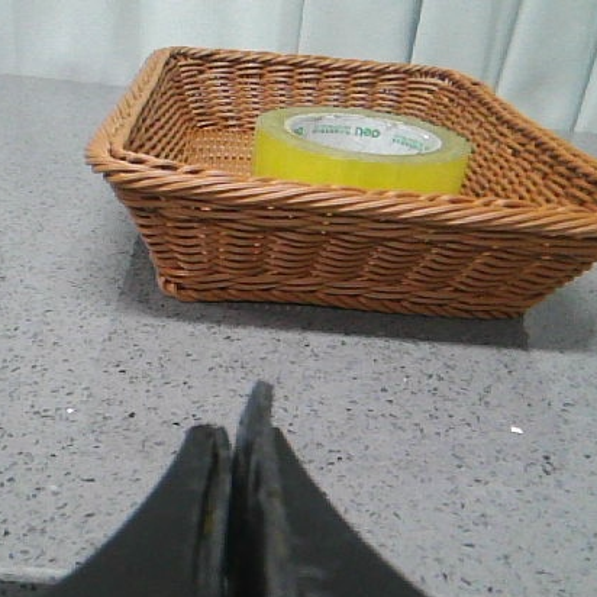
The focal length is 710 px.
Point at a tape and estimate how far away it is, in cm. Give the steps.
Pixel: (309, 155)
Edge pixels: (255, 138), (467, 159)
Size in pixels = √((467 − 255)² + (159 − 138)²) = 213 px
Real size ≈ 10.3 cm
Depth = focal length × real size ÷ size in pixels = 710 × 10.3 ÷ 213 = 34.3 cm
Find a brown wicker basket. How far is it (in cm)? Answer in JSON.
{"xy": [538, 210], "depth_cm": 27.2}
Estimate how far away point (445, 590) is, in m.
0.189
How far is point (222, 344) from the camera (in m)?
0.290
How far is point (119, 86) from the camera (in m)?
0.737
